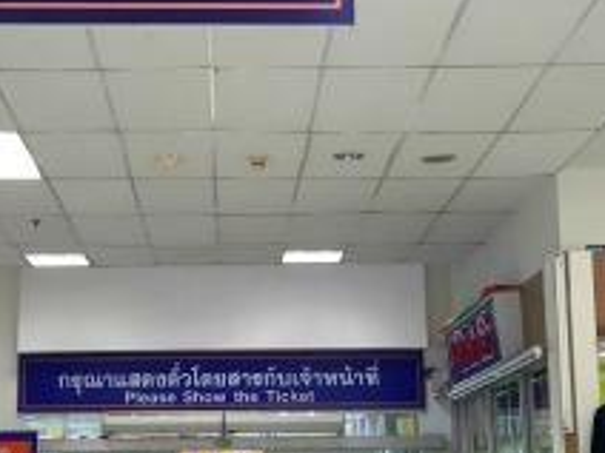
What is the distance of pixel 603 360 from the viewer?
777 centimetres

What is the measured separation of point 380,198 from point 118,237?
7.32ft

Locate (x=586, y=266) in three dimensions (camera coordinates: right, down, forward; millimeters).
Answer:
(1680, 240, 7766)

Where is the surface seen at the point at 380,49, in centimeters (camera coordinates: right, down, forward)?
(36, -81, 597)

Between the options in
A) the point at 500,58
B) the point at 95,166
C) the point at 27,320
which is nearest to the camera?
the point at 500,58

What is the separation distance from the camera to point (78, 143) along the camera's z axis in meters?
7.29

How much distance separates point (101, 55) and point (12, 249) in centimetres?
457

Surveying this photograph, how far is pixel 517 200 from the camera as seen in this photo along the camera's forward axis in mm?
8883

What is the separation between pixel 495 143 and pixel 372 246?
116 inches

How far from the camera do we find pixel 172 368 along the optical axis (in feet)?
35.8

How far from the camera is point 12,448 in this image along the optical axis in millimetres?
9339

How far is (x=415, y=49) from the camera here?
19.6 ft

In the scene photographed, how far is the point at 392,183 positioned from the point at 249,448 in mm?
3646

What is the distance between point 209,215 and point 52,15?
6.05 metres

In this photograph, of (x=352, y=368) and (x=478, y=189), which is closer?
(x=478, y=189)

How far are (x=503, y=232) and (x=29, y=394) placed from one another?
426 centimetres

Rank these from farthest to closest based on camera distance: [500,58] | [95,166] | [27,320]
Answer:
[27,320] → [95,166] → [500,58]

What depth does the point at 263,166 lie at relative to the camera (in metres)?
7.89

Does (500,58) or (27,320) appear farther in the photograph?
(27,320)

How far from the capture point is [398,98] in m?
6.67

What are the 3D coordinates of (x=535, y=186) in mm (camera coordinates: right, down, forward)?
(1508, -258, 8504)

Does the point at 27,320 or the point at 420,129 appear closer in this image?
the point at 420,129

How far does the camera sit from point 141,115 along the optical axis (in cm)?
679
